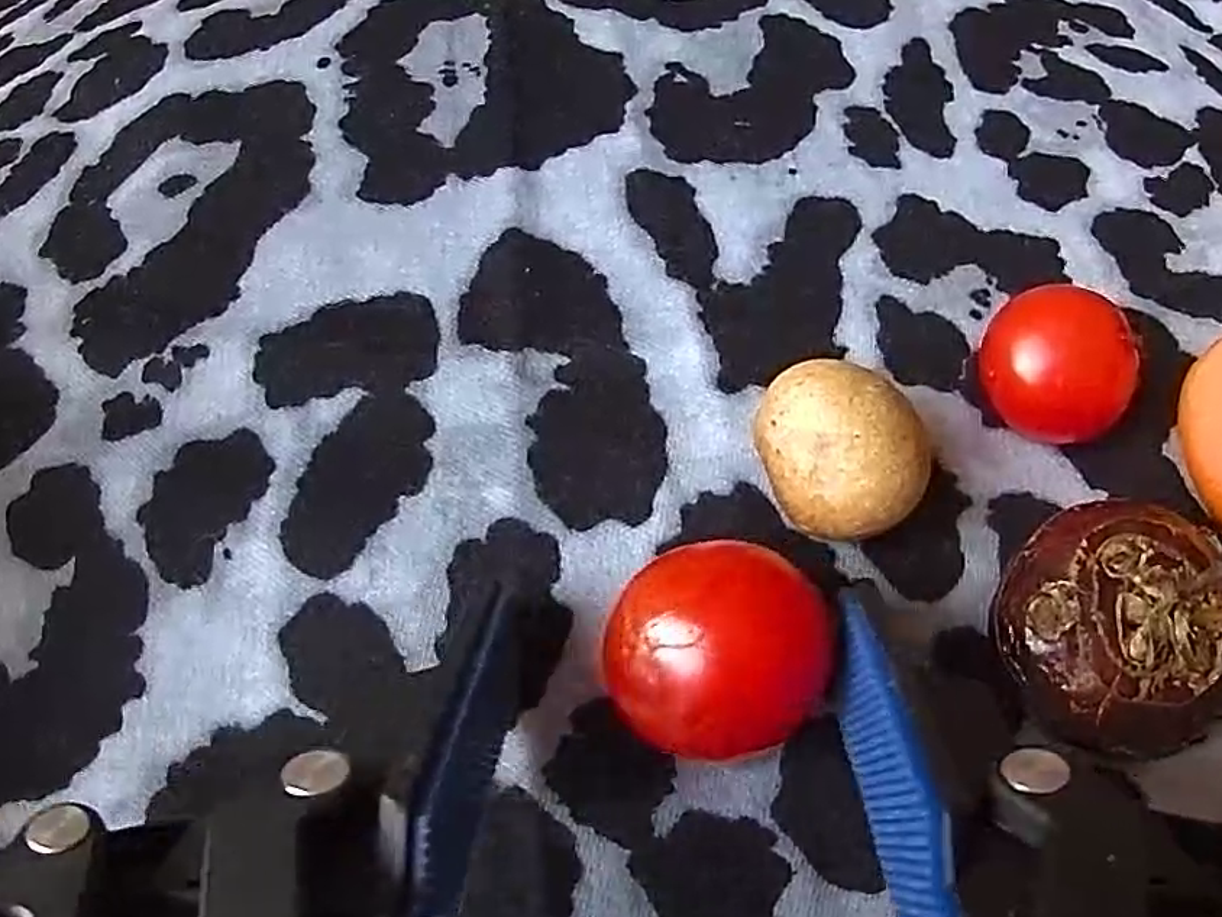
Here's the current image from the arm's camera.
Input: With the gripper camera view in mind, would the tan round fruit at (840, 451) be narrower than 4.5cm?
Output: yes
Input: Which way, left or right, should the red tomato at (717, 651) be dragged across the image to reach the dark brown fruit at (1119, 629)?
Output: right
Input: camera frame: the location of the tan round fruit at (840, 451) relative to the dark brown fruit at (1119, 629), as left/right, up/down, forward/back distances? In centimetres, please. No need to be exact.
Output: 4 left / 2 up / 2 forward
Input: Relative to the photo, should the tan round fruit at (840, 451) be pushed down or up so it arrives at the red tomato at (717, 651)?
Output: down
